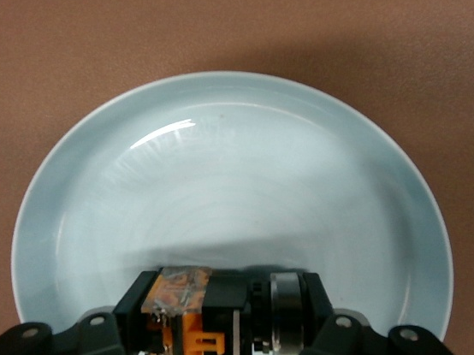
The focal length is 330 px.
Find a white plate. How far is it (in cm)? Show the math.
Location: (219, 168)
Edges: (24, 199), (437, 207)
Apparent size = √((437 - 24)² + (207 - 199)²) = 413 px
Actual size ≈ 16.4 cm
Depth = focal length · actual size / apparent size = 330 · 16.4 / 413 = 13.1 cm
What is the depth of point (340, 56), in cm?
13.5
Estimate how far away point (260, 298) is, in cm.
13.0
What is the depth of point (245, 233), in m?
0.149
